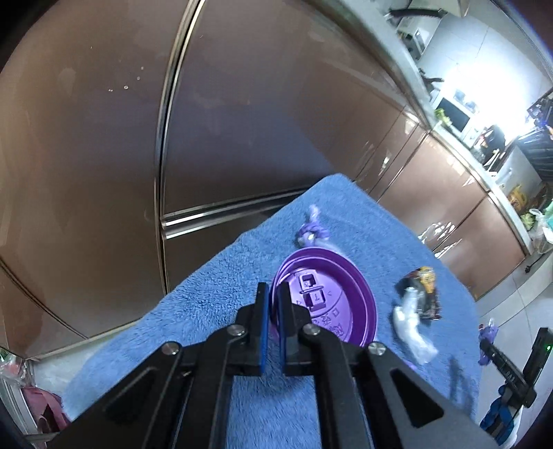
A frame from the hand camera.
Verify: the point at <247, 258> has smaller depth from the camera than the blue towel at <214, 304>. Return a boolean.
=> false
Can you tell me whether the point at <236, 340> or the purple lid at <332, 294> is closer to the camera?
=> the point at <236, 340>
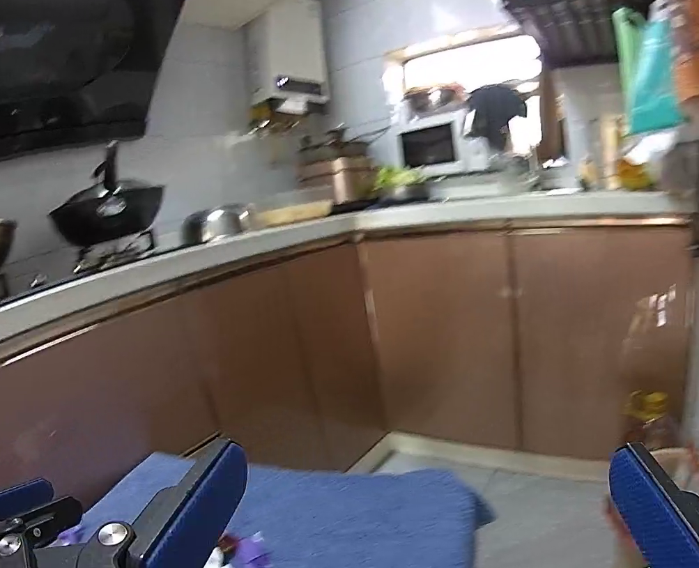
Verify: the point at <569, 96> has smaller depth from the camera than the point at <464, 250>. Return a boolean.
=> false
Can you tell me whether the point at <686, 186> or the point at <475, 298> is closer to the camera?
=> the point at <686, 186>
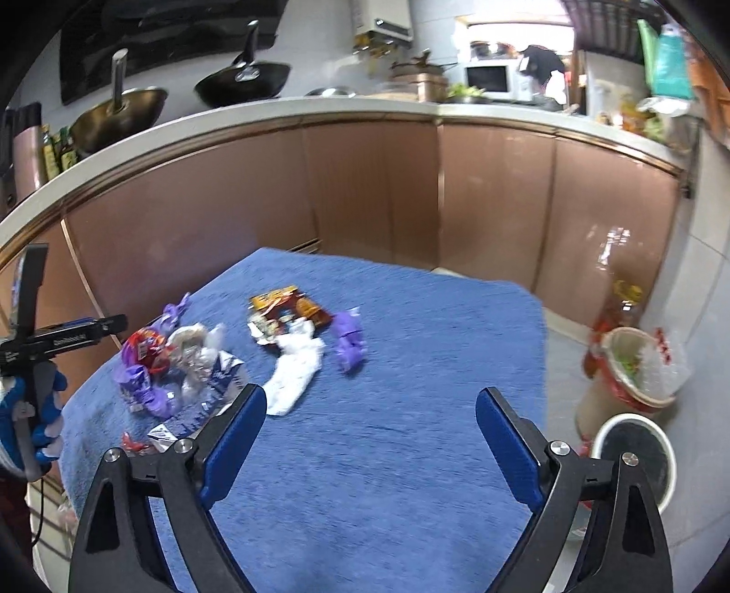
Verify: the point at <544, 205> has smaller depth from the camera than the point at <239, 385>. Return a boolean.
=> false
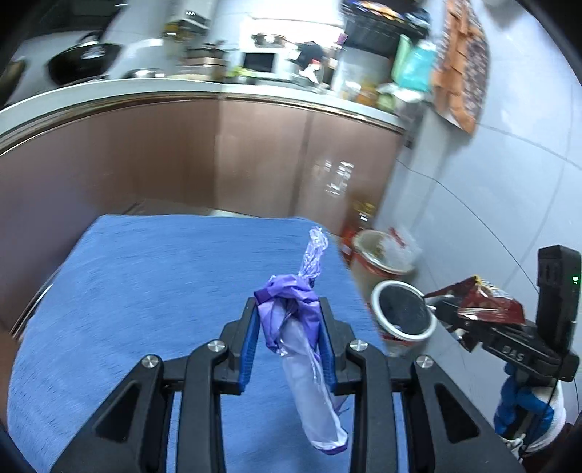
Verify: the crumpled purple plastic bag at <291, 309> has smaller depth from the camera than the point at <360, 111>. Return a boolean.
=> true
